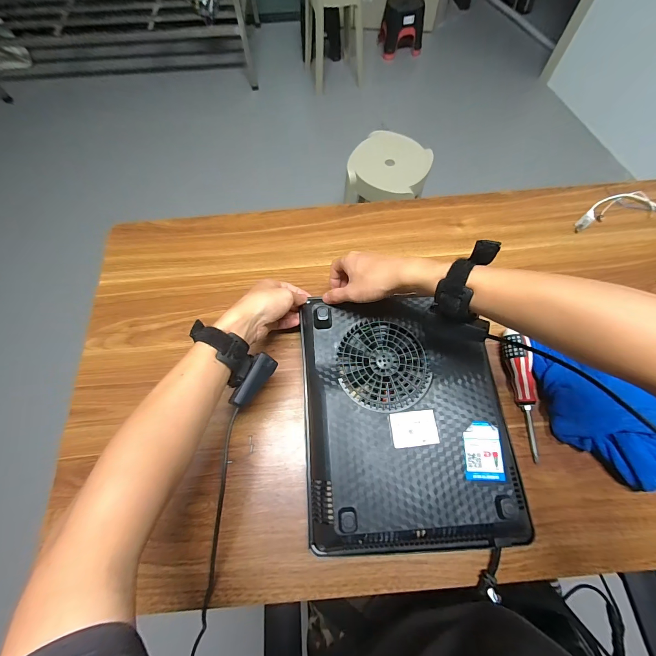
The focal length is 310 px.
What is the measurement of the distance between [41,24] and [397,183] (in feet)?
7.711

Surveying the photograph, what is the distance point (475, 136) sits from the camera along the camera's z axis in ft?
6.027

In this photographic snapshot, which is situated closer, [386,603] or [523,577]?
[523,577]

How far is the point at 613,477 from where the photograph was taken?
408 mm

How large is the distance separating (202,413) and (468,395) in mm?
315

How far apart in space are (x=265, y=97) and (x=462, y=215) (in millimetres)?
2025

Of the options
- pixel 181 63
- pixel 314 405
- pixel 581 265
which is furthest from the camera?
pixel 181 63

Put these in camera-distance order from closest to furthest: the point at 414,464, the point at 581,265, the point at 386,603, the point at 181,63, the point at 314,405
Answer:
1. the point at 414,464
2. the point at 314,405
3. the point at 386,603
4. the point at 581,265
5. the point at 181,63

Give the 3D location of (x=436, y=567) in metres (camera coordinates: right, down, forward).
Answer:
(0.132, 0.294, 0.385)

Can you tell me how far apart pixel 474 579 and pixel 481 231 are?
523mm

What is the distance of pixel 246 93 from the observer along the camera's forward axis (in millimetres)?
2004

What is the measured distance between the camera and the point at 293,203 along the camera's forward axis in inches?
89.40

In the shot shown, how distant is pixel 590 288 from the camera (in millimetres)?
250

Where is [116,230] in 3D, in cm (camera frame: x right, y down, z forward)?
(-38.3, -17.6, 56.9)

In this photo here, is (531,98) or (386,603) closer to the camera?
(386,603)

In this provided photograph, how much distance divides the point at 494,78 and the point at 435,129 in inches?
19.87

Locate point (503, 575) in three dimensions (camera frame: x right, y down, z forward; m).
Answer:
(0.210, 0.295, 0.375)

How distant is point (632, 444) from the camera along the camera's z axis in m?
0.387

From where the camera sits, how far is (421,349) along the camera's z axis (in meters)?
0.423

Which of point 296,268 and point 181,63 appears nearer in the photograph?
point 296,268

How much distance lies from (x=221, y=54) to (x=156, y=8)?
0.353 meters

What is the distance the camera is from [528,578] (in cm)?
37.7

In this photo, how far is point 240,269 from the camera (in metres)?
0.556
